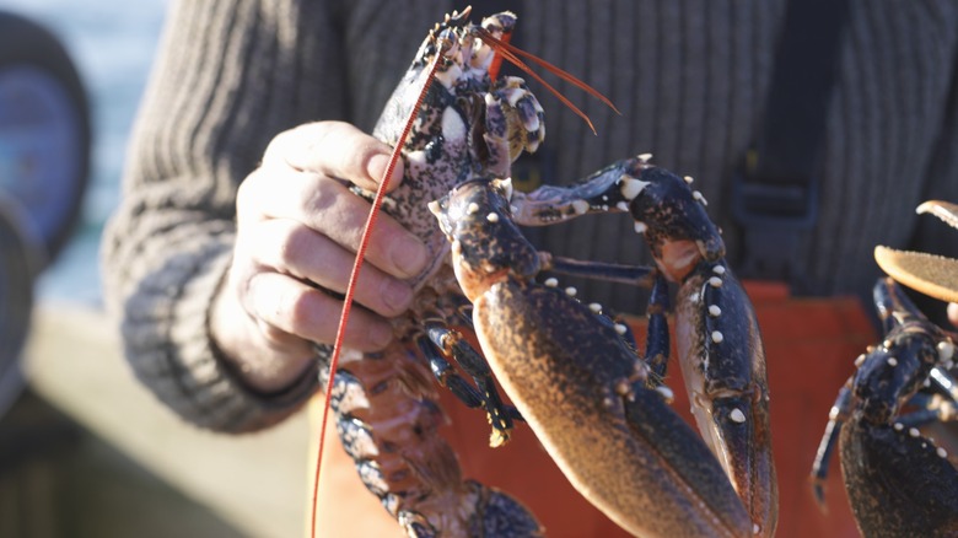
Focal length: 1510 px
**Question:** how far the lobster pincer claw @ x=730, y=385 from the strap buckle @ x=774, y=226
**Answer:** ~29.4cm

**Question:** Verify: width of the strap buckle > 3cm? (yes/no)
**Answer:** Yes.

**Question:** Compute the depth of the strap buckle in camera coordinates.
**Answer:** Its depth is about 87.3cm.

**Question:** Guess how far the lobster pincer claw @ x=730, y=385 is from the lens.
**Answer:** Its depth is about 59.6cm.

